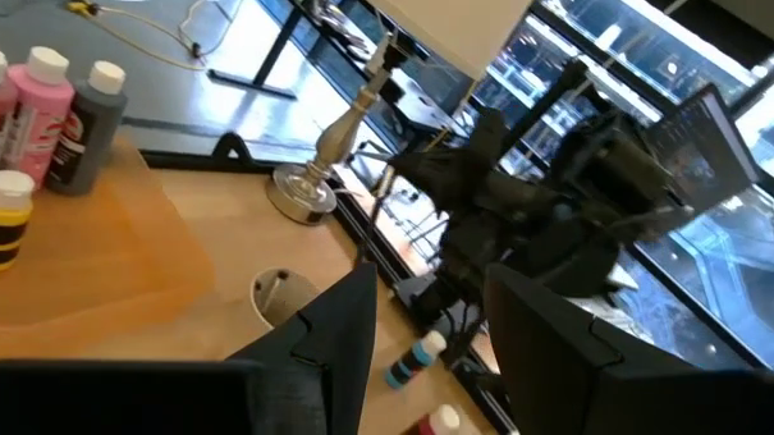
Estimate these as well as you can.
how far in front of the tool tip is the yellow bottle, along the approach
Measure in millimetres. 219 millimeters
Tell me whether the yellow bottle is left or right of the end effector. left
